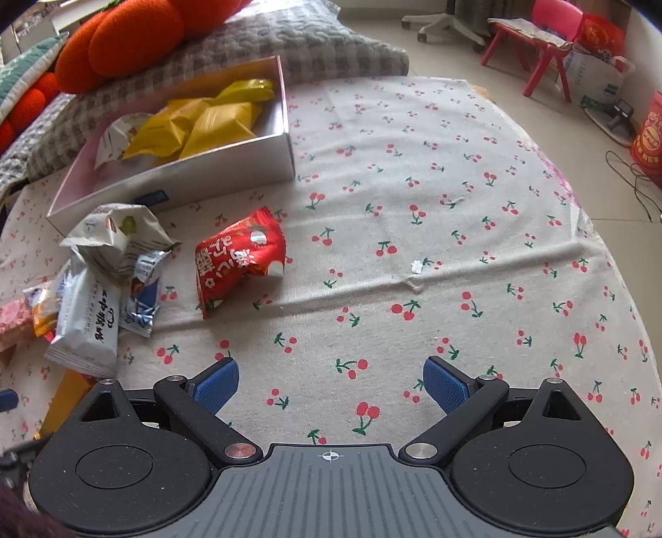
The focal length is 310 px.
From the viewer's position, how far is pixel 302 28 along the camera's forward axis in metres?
0.31

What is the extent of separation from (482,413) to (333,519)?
49 millimetres

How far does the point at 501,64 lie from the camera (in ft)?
3.53

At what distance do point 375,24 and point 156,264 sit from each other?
207.2 cm

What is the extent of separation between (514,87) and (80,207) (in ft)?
4.85

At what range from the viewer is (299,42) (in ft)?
1.00

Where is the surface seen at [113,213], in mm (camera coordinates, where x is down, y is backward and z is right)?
(-50, -171, -151)

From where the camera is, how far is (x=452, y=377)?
10.1 centimetres

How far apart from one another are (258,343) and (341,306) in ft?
0.18

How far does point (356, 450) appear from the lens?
0.06 metres

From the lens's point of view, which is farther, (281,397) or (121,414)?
(281,397)

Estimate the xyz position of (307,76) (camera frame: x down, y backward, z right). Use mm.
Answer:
(-269, -330, -31)

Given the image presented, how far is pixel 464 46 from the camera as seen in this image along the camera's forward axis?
1.20m

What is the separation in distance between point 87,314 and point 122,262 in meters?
0.06

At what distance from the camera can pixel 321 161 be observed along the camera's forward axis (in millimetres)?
253

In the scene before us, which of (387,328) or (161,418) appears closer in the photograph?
(161,418)

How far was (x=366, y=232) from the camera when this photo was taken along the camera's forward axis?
8.31 inches

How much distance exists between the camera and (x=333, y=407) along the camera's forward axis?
0.16 m

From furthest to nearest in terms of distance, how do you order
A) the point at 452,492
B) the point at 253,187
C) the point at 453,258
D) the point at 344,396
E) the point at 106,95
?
1. the point at 106,95
2. the point at 253,187
3. the point at 453,258
4. the point at 344,396
5. the point at 452,492

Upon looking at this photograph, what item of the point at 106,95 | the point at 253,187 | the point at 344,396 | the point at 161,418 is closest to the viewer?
the point at 161,418

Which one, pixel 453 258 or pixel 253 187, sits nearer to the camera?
pixel 453 258

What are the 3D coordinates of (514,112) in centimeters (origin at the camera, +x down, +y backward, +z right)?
(-63.0, -84.6, 66.3)

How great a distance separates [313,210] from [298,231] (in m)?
0.02
